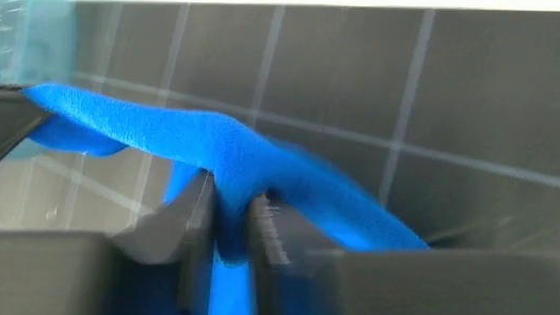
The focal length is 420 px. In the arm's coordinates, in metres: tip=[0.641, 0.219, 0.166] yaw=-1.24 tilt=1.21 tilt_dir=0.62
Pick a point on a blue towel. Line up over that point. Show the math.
Blue towel: pixel (249, 162)
Going straight down, the gripper lands at: (366, 197)
Error right in the picture ≈ 0.022 m (measured in the arm's xy plane; from this camera angle, the point appears left of the landing spot)
Error up in the picture ≈ 0.000 m
Picture right, in the arm's axes = (cos(yaw), sin(yaw)) = (cos(-1.24), sin(-1.24)) = (0.325, -0.946)
Picture up, in the arm's axes = (-sin(yaw), cos(yaw)) = (0.946, 0.325)
Move = error right · picture right + error up · picture up = 0.022 · (0.325, -0.946) + 0.000 · (0.946, 0.325) = (0.007, -0.021) m
New position = tip + move = (0.641, 0.219) + (0.007, -0.021) = (0.648, 0.198) m
Distance to move = √(0.007² + (-0.021)²) = 0.022 m
Lined up before the move (within 0.02 m)? 0.022 ≥ 0.02, so no
